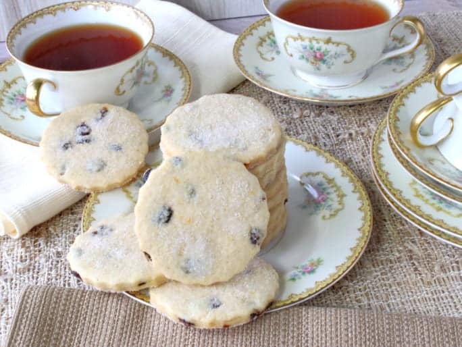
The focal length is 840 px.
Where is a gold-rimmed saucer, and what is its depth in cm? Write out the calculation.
Pixel: (288, 84)
Endpoints: (236, 63), (424, 73)
Apparent span = √((424 − 236)² + (73 − 63)²) = 188 px
Real span ≈ 13.4 cm
Depth = focal length × real span ÷ apparent span = 840 × 13.4 ÷ 188 = 59.9 cm
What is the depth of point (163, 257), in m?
0.419
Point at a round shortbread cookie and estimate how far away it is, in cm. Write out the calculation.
Pixel: (200, 218)
Endpoints: (150, 256), (254, 177)
Apparent span = √((254 − 150)² + (256 − 177)²) = 131 px
Real span ≈ 6.6 cm
Depth = focal length × real span ÷ apparent span = 840 × 6.6 ÷ 131 = 42.3 cm
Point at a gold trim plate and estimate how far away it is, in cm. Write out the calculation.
Pixel: (349, 202)
Endpoints: (84, 214), (371, 220)
Apparent span = √((371 − 84)² + (220 − 214)²) = 287 px
Real span ≈ 16.6 cm
Depth = focal length × real span ÷ apparent span = 840 × 16.6 ÷ 287 = 48.6 cm
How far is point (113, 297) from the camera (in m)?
0.445
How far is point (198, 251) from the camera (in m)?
0.420
